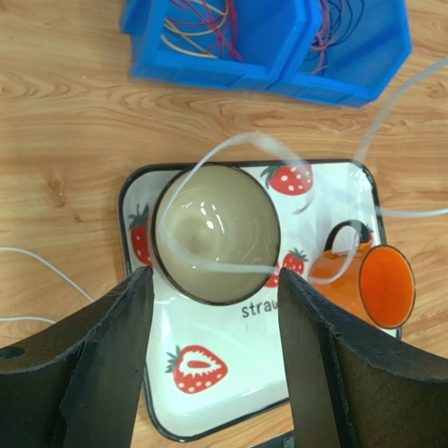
left or right: the orange mug position relative to gripper in the image?
Right.
Which horizontal direction in the frame leads the strawberry-print tray at (216,382) to the orange mug?
Right.
Considering only the image's vertical axis, to reach the orange mug, which way does the strawberry-print tray at (216,382) need to move?
Up.
